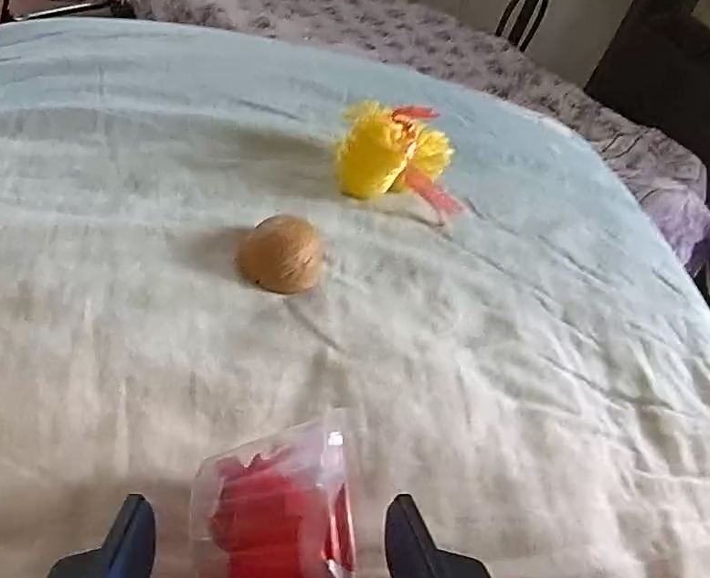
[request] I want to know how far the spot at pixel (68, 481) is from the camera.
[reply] 11.8 centimeters
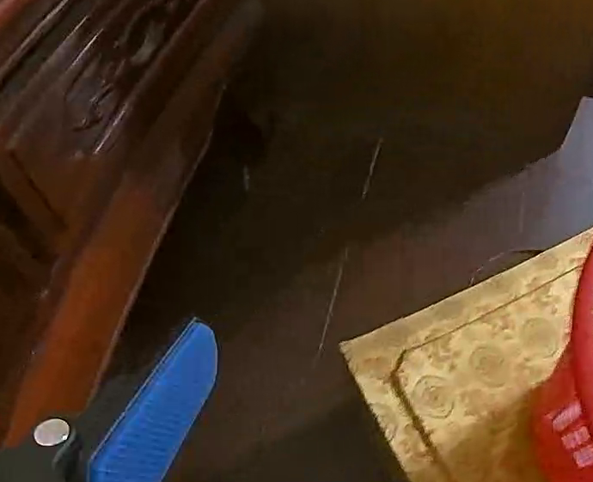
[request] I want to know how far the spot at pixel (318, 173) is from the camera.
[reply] 69.2 centimeters
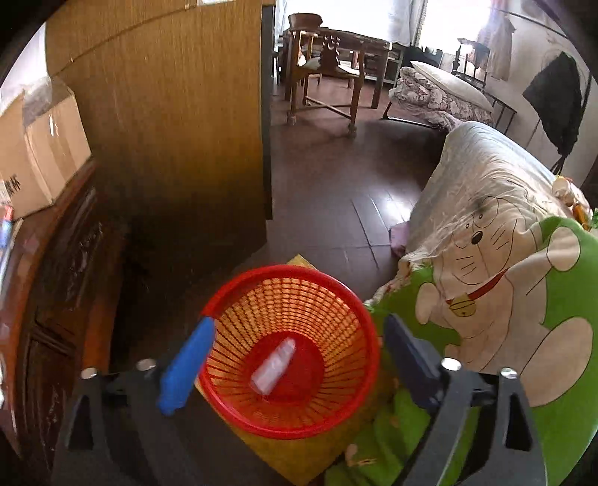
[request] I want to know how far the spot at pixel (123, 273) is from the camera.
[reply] 47.4 centimeters
